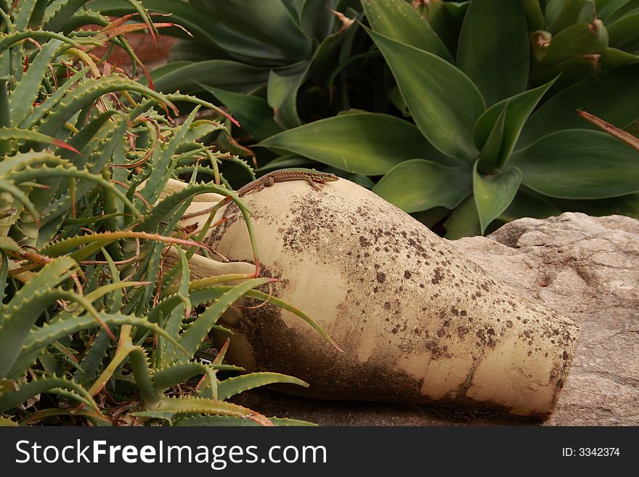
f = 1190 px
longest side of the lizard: 18 cm
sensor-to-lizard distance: 132 cm
